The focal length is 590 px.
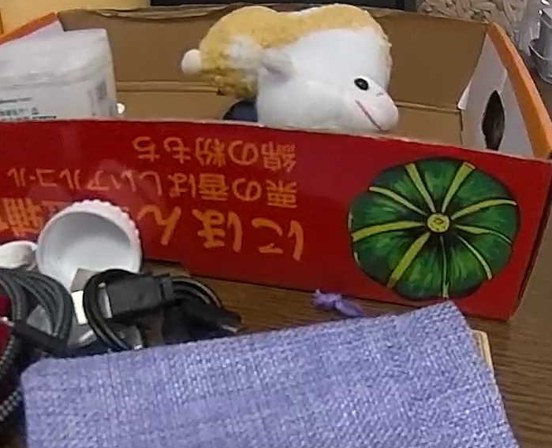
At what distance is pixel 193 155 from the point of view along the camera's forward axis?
0.205 meters

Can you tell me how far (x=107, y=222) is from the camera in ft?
0.716

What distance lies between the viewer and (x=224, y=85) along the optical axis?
12.53 inches

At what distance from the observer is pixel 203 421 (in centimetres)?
15.6

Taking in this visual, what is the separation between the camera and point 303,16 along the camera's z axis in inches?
11.65

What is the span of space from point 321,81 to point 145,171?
83 mm

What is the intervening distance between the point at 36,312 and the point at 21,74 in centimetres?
14.1

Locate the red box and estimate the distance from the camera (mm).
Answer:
(222, 194), 213 mm

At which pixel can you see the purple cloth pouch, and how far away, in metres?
(262, 426), 0.156 metres

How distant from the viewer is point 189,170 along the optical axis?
0.209m

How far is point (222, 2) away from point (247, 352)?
1.554 feet

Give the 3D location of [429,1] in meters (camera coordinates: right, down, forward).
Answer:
(0.139, -0.210, 0.502)

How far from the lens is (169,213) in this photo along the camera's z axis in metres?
0.223

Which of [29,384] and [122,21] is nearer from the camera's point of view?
[29,384]

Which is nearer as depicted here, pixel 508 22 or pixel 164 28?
pixel 164 28

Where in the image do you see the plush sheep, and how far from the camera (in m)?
(309,68), 0.244 m

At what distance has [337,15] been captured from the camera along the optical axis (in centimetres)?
29.1

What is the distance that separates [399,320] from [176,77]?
31.4 centimetres

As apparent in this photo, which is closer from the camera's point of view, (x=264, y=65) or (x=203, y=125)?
(x=203, y=125)

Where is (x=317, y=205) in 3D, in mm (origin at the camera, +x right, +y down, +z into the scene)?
(14, -6, 206)
